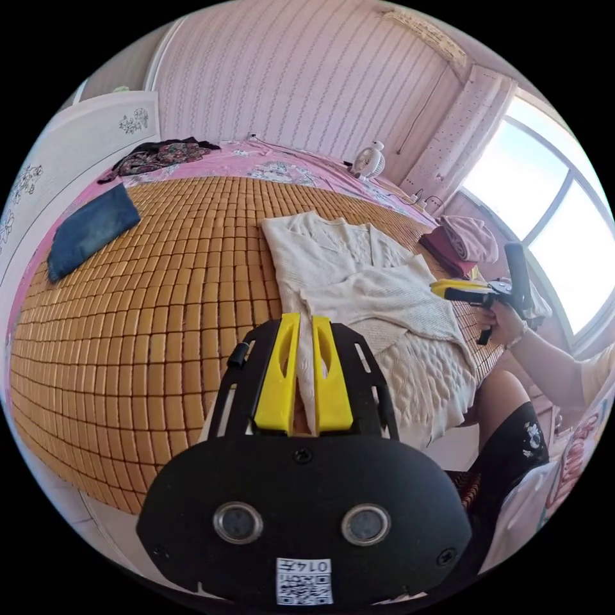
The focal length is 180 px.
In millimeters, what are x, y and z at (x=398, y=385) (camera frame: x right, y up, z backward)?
(148, -116, -264)

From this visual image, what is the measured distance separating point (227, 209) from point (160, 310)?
326 millimetres

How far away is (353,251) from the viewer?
0.459m

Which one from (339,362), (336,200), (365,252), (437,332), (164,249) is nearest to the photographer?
(339,362)

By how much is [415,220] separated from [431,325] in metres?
0.891

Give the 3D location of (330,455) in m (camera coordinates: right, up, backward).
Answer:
(0.007, -0.043, -0.046)

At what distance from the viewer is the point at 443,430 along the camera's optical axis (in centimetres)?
25.0

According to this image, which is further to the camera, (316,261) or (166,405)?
(316,261)

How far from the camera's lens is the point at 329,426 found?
0.060 meters

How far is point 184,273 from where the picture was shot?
0.877ft

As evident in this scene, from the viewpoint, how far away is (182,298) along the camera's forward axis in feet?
0.791

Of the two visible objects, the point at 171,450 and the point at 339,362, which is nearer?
the point at 339,362

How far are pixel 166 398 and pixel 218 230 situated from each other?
342 millimetres

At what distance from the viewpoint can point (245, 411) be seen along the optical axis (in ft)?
0.204

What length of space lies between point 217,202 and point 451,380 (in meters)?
0.731

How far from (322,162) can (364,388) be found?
1517mm

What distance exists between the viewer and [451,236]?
614mm

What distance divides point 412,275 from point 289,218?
0.390 metres

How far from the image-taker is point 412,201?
113.6 centimetres

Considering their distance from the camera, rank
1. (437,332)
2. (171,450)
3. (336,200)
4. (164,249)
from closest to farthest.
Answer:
1. (171,450)
2. (164,249)
3. (437,332)
4. (336,200)

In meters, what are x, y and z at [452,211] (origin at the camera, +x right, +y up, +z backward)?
(1.512, 1.088, -1.352)

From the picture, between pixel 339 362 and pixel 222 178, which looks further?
pixel 222 178

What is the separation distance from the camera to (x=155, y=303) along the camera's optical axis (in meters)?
0.222
